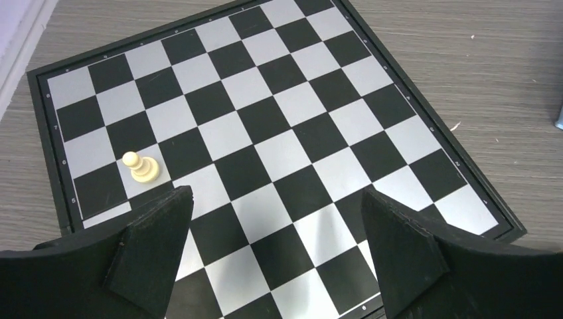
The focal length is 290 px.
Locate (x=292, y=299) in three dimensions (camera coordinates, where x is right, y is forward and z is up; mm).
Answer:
(7, 197, -96)

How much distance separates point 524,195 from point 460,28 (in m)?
0.190

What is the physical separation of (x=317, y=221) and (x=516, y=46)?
297mm

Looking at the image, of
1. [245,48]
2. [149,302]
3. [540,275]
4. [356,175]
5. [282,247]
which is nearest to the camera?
[540,275]

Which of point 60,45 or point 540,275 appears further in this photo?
point 60,45

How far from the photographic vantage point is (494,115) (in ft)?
0.905

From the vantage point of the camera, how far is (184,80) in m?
0.261

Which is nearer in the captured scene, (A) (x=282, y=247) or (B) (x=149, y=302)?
(B) (x=149, y=302)

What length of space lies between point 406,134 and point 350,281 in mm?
129

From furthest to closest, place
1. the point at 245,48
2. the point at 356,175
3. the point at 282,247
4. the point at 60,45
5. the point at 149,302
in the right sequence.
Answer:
1. the point at 60,45
2. the point at 245,48
3. the point at 356,175
4. the point at 282,247
5. the point at 149,302

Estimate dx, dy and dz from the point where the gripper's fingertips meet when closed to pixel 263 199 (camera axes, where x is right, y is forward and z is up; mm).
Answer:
(-11, 72, -12)

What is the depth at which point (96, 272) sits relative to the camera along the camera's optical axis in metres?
0.072

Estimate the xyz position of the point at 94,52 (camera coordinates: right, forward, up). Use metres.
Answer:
(-0.178, 0.271, 0.102)

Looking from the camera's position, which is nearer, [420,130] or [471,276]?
[471,276]

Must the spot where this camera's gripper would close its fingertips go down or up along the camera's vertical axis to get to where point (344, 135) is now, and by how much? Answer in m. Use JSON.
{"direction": "up", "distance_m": 0.040}

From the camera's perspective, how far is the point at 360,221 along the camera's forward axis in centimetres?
21.7

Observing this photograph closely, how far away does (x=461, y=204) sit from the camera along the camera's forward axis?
0.223 metres

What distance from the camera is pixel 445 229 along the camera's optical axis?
0.091 meters

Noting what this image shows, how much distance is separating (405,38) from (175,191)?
0.292 metres

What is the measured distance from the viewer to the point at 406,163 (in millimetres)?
234

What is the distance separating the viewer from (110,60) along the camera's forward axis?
269mm

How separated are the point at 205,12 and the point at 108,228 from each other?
0.876 feet

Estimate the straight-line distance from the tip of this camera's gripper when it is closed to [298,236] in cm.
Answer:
7.5

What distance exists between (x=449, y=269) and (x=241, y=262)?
15.7 cm

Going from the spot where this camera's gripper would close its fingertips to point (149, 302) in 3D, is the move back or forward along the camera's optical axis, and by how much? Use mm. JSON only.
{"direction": "back", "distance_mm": 49}

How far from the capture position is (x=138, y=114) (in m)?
0.248

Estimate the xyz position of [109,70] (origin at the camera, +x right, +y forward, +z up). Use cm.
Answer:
(-16.1, 26.5, 8.4)
